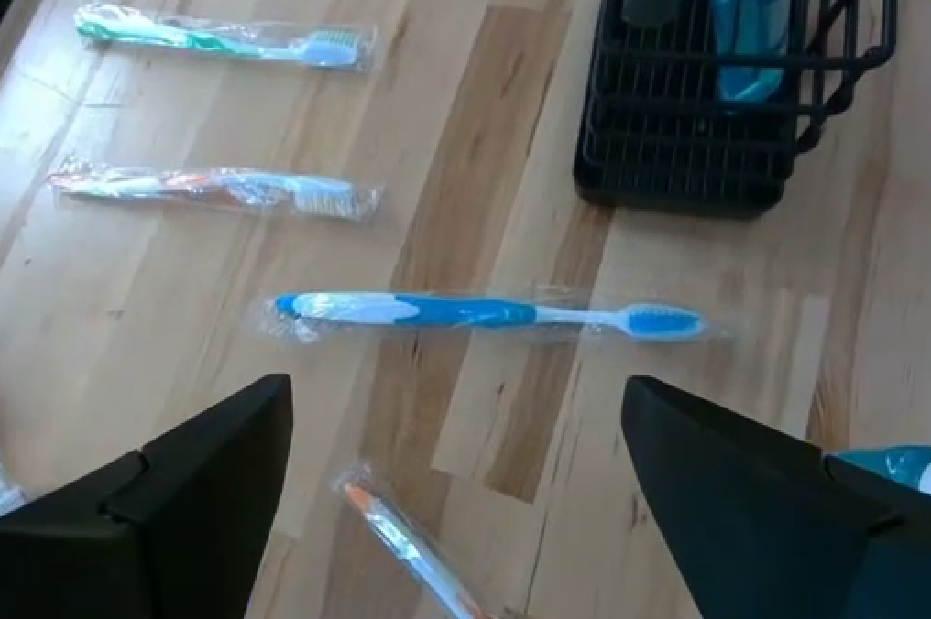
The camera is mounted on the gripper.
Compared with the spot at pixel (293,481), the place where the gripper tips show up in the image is higher.
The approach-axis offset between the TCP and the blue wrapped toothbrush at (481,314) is 14 cm.
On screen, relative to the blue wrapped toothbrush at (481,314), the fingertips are lower.
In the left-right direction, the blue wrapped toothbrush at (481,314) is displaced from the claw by 2 cm to the right.
